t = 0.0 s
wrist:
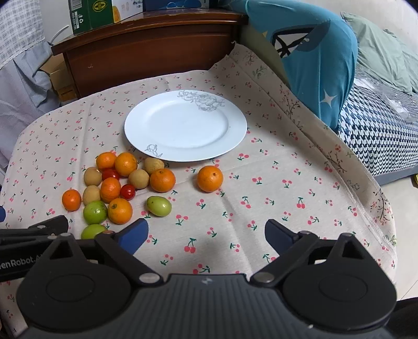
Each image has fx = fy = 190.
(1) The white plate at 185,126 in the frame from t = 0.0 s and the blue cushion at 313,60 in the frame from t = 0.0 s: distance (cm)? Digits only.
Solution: 22.9
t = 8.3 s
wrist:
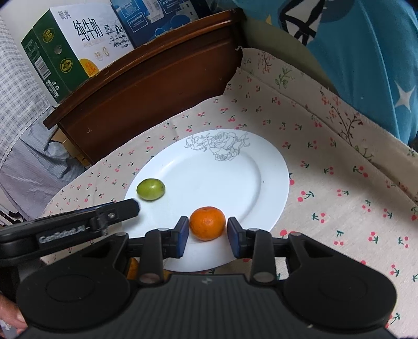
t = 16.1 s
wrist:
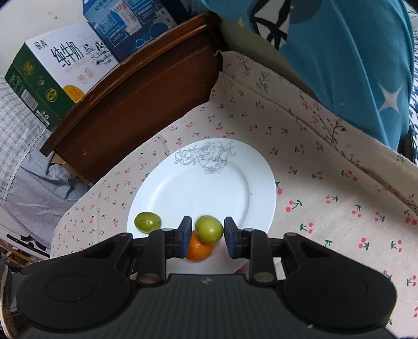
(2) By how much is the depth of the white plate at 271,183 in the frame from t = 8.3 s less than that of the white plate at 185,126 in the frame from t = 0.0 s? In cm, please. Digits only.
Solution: 12.5
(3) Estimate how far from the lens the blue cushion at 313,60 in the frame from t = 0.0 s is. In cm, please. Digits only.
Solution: 20.4
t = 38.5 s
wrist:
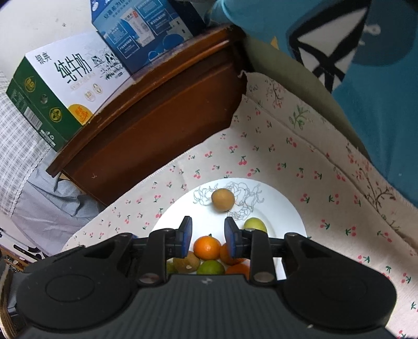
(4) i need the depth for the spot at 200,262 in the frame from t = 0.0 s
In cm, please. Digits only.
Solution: 19.3
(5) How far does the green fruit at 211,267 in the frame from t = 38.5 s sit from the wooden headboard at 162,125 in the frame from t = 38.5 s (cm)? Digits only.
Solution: 25.9
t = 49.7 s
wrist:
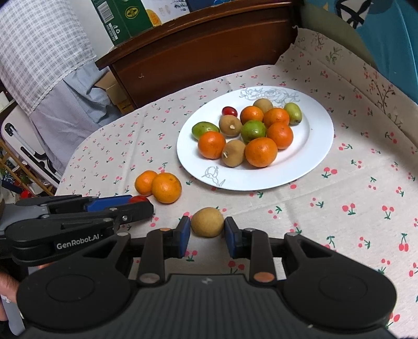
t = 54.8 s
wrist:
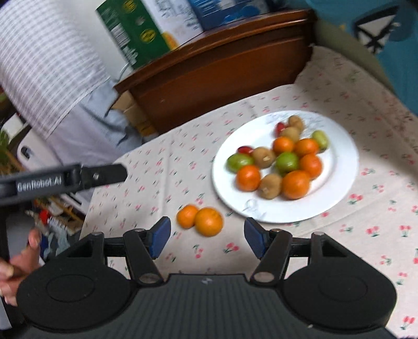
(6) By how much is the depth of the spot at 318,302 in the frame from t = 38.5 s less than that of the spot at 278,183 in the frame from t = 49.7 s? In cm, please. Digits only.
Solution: 13.1
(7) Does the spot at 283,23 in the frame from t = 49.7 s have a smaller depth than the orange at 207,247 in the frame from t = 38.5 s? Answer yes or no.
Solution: no
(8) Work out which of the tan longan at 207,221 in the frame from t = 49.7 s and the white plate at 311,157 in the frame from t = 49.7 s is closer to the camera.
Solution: tan longan
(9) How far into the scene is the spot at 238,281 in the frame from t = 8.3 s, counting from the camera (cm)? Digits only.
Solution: 5.5
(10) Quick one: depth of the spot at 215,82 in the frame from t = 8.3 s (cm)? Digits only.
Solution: 36.1
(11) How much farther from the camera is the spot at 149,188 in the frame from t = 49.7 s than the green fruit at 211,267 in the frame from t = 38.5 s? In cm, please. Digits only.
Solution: 4.6
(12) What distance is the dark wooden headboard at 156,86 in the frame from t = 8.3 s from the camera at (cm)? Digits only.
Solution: 35.0
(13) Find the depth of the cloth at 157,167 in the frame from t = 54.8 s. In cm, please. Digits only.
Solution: 37.5
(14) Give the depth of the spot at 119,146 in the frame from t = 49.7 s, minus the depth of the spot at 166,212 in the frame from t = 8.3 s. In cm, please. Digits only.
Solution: 12.3
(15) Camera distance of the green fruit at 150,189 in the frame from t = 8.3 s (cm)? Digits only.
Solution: 23.4
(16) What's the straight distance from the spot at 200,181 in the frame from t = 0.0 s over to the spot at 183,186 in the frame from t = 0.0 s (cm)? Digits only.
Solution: 2.6
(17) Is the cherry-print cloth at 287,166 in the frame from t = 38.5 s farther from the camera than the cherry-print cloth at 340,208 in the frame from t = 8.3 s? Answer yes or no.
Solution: yes
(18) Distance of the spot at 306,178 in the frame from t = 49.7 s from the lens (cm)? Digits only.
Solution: 17.5
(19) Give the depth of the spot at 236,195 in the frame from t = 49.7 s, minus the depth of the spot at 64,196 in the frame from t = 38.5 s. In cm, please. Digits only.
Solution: -33.1
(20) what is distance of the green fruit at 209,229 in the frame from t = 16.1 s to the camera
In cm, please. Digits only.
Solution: 15.0
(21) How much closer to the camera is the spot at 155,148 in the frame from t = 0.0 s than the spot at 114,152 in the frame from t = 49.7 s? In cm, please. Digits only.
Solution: 7.3
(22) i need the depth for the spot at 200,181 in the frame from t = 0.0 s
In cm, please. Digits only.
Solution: 23.8
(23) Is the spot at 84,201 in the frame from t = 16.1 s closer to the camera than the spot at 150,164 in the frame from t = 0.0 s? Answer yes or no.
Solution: no
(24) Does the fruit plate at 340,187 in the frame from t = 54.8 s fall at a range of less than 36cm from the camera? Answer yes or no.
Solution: yes
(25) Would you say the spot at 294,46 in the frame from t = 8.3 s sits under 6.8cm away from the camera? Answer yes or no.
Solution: no
